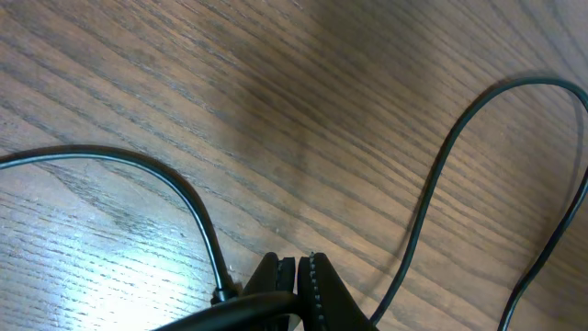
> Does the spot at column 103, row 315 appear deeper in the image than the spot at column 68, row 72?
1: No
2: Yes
2
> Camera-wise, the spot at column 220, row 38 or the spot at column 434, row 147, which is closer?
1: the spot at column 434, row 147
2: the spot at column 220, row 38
2
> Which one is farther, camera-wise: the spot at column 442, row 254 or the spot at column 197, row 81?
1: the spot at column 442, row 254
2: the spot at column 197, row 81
1
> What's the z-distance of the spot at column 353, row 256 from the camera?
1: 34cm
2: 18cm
2
